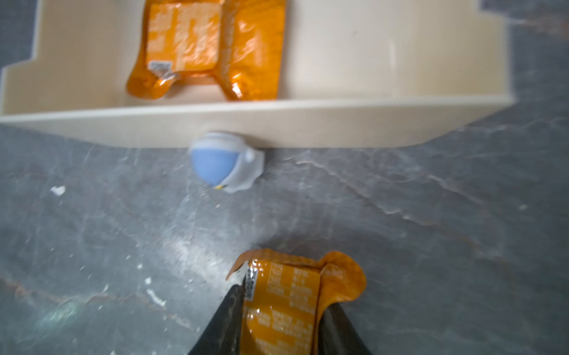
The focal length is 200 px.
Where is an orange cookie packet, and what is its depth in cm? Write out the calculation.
Location: (208, 41)
Endpoints: (140, 48), (281, 50)
Span in the image = √((281 - 140)² + (50 - 48)²) = 141 px
Real span ≈ 7.5 cm
Depth = focal length × real span / span in the image = 200 × 7.5 / 141 = 10.6 cm
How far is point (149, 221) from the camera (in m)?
0.119
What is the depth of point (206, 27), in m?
0.099
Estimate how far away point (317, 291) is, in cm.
8.1
